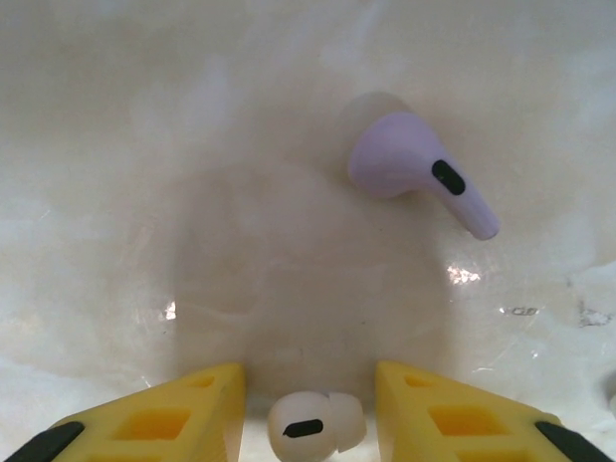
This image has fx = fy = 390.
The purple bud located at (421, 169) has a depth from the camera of 6.6cm.
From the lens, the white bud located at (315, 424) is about 8.2cm away.
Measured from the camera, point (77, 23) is 7.1cm away.
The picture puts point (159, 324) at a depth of 8.9cm.
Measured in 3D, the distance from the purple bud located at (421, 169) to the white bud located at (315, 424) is 5.7cm.
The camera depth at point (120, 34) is 7.2cm.
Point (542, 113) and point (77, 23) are 8.9cm apart.
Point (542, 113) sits 7.5cm from the camera.
